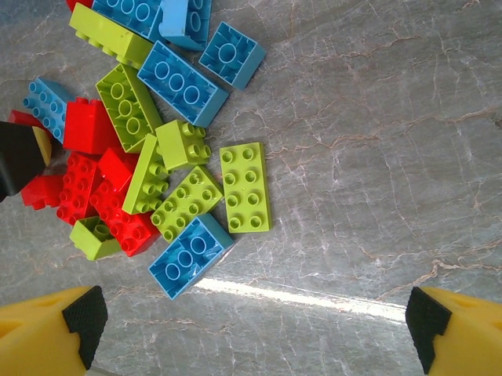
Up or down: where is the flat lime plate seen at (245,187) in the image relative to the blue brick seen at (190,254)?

Up

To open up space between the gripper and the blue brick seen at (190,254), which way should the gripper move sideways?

Right

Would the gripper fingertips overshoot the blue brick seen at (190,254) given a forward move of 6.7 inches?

Yep

